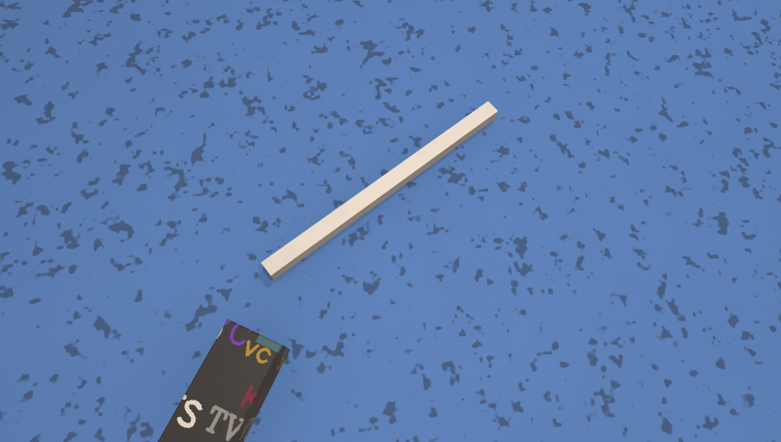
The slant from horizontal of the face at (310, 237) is 0°.
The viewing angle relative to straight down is 21°.
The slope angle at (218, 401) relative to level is 0°.
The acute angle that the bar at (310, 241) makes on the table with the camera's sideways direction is 39°.
